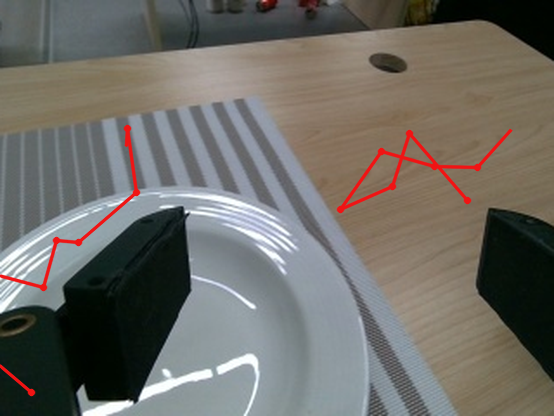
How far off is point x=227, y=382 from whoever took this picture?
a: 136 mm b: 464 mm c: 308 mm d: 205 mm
d

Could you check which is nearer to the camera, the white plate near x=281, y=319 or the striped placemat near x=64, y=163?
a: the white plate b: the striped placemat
a

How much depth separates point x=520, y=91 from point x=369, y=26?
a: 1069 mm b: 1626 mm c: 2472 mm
b

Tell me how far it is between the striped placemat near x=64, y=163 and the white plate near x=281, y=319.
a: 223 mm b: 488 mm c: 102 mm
a

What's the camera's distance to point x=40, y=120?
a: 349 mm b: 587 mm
a

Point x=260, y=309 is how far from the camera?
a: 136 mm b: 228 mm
b

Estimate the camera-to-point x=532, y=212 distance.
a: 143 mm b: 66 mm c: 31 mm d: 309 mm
d

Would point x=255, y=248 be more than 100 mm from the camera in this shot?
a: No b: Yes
b

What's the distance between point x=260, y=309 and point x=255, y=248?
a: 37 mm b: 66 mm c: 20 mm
a

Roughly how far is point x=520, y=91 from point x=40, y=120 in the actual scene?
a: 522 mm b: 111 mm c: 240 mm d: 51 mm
a

